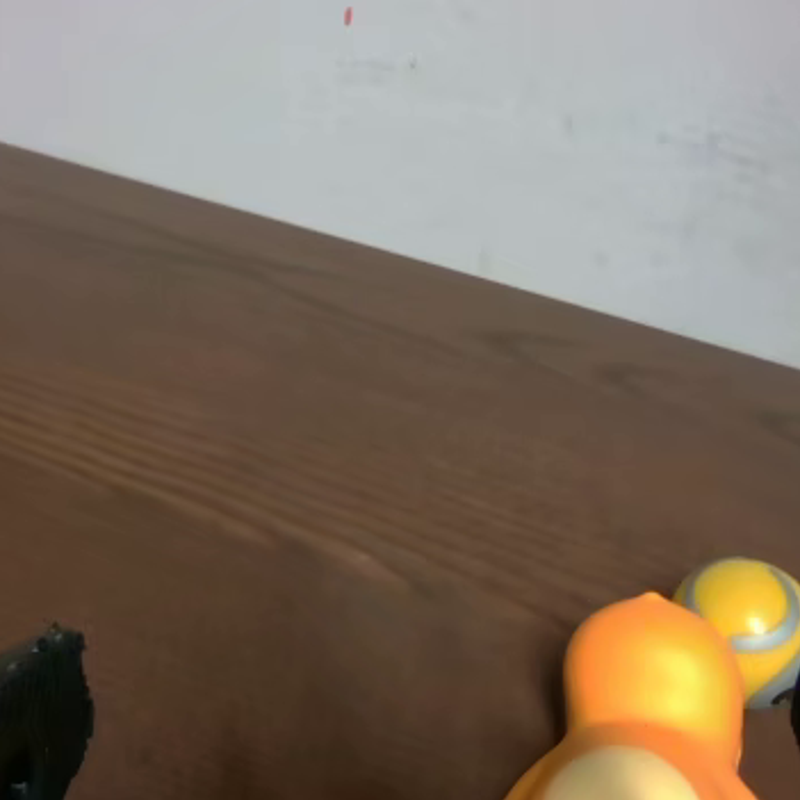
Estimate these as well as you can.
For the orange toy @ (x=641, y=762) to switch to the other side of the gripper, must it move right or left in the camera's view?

left

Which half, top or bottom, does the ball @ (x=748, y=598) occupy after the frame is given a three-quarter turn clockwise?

top

